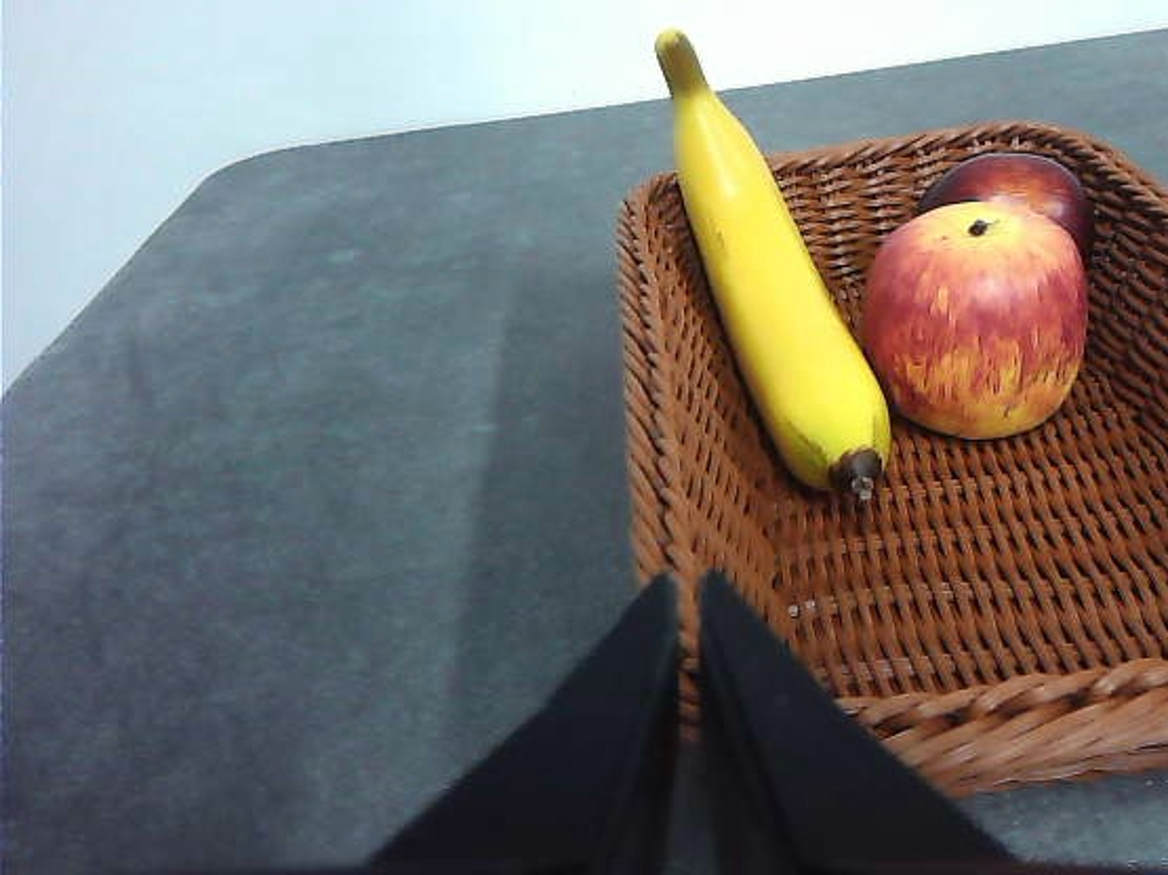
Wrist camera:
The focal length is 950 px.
How much jaw opening does the yellow banana at [815, 392] require? (Unit: centimetres) Digits only. -> 3.7
Tell me the width of the red apple at [975, 316] in the real world. (Unit: centimetres) Digits only. -> 6.7
